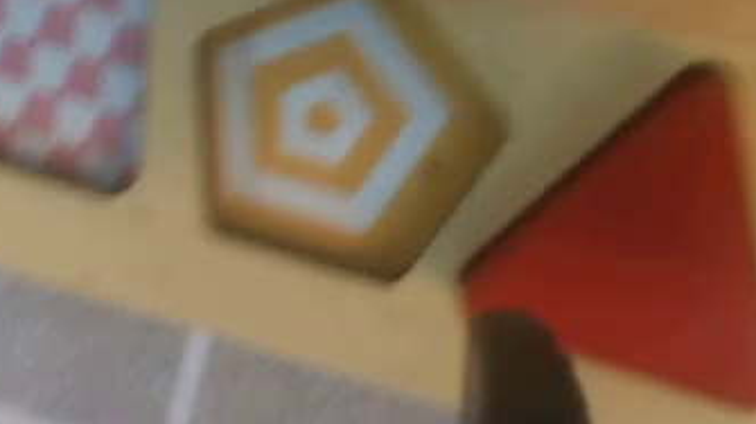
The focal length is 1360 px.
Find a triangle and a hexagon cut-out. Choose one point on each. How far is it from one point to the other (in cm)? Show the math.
Triangle: at (651, 251), depth: about 15.7 cm
Hexagon cut-out: at (323, 122), depth: about 16.3 cm
Gap in the image plane: about 4.0 cm
Depth gap = 16.3 - 15.7 = 0.6 cm
Straight-line distance = sqrt(gap in the image plane^2 + depth gap^2) = sqrt(4.0^2 + 0.6^2) = 4.0 cm
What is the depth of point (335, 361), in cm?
17.1
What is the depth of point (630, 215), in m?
0.156
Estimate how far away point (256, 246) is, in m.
0.168
